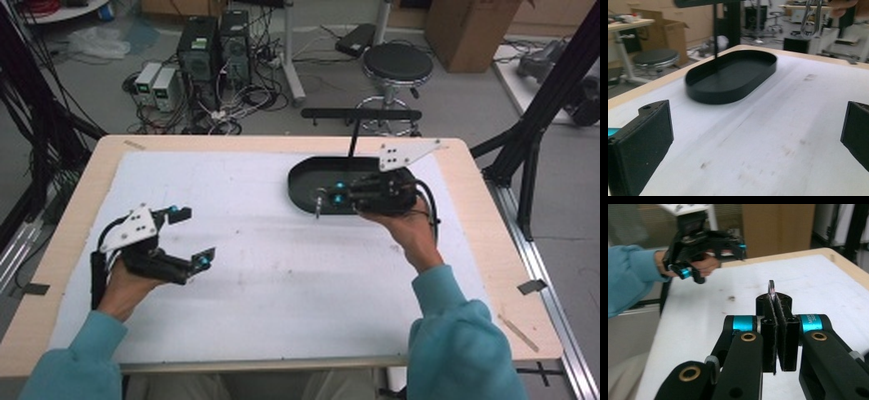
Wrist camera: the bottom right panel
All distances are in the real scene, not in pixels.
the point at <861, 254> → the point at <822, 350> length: 252 cm
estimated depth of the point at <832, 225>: 122 cm
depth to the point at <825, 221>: 203 cm
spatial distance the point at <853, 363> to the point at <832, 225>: 145 cm
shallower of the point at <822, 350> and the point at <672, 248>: the point at <822, 350>
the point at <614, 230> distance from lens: 173 cm
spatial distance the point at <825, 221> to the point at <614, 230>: 222 cm
